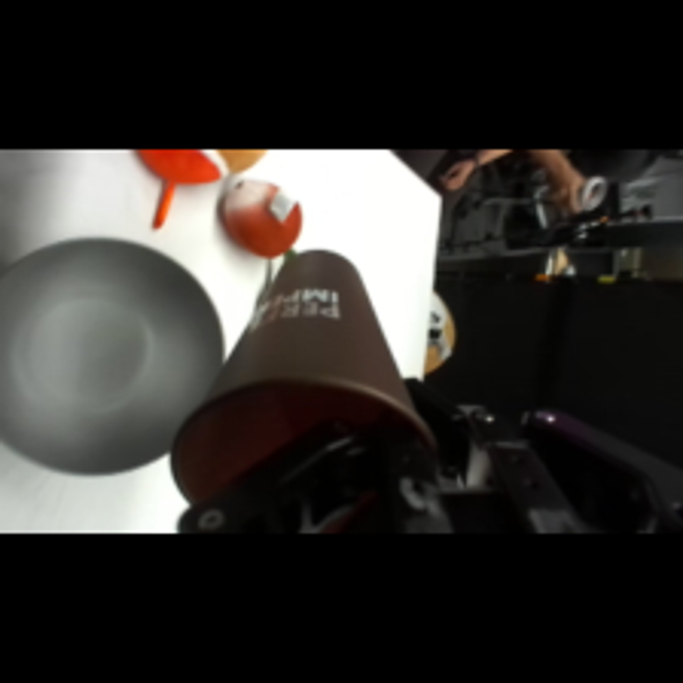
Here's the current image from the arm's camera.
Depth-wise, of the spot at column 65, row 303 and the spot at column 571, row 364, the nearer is the spot at column 65, row 303.
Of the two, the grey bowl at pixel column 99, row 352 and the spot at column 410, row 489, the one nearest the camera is the spot at column 410, row 489.
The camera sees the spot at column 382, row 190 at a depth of 621 millimetres.
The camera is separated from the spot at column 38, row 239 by 283 millimetres.
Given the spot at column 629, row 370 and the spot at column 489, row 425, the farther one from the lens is the spot at column 629, row 370.
